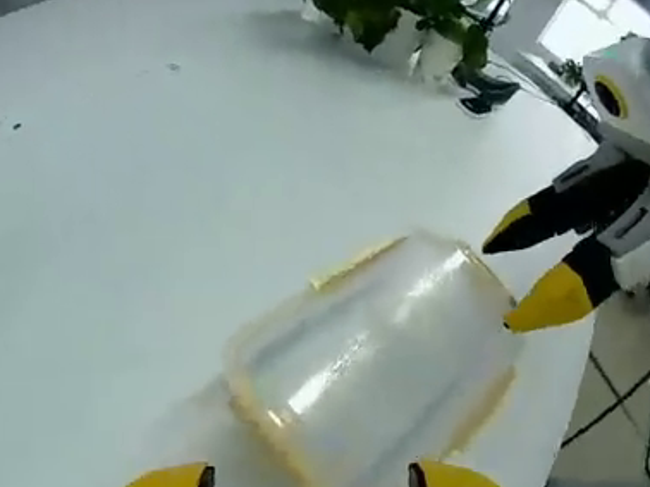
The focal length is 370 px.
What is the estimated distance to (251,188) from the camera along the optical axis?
1.016ft

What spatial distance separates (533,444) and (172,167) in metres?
0.397

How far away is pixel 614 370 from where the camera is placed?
1.578 metres

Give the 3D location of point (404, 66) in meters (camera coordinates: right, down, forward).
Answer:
(0.145, -0.334, 0.613)

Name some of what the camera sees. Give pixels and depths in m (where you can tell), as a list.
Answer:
- clear plastic food container (370, 372)
- yellow latch (355, 262)
- white round table (43, 224): 0.219 m

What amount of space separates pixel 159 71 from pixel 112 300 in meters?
0.325

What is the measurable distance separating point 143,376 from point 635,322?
10.340ft

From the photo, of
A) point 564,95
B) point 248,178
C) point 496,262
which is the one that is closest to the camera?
point 248,178

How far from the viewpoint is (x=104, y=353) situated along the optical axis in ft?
0.602

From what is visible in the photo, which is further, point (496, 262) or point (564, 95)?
point (564, 95)

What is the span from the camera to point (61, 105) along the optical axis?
30.5cm

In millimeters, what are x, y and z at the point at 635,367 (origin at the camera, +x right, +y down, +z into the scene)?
(2123, 741, 1698)

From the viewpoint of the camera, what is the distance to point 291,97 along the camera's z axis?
0.433 metres

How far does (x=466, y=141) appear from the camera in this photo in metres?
0.540

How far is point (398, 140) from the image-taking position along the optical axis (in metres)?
0.453

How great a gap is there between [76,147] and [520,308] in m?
0.373

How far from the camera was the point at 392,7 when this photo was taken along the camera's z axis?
0.510 m

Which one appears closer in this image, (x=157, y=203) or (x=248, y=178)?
(x=157, y=203)
